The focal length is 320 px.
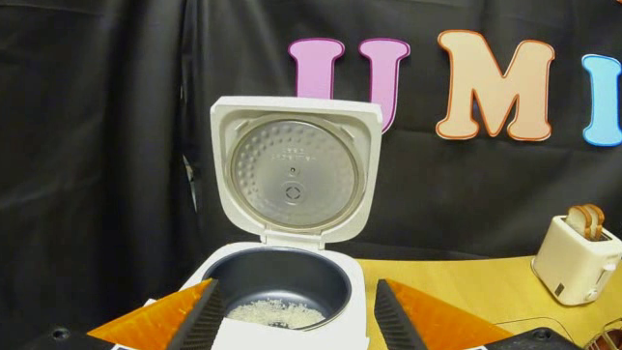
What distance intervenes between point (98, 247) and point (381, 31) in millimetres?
927

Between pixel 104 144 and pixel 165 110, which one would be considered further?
pixel 165 110

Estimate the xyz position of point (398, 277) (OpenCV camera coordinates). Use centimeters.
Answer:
(20.4, 27.3, 66.6)

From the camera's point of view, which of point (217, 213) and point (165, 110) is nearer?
point (165, 110)

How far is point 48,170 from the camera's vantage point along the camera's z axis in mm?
432

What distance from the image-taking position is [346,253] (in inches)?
35.74

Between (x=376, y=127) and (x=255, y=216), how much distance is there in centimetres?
24.3

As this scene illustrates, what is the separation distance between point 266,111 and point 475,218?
71.8 cm

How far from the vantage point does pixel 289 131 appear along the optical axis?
0.405 m

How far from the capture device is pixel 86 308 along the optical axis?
1.695 ft

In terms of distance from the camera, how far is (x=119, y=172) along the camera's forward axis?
63.8 centimetres

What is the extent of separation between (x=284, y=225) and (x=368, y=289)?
287mm

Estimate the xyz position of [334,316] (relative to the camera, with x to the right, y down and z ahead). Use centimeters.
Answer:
(2.8, 18.8, 32.5)

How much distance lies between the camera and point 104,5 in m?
0.462

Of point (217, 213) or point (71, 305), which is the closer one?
point (71, 305)

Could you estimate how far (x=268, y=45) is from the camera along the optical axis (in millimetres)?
770

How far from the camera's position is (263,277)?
470 mm

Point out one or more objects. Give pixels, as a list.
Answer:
- open rice cooker (284, 338)
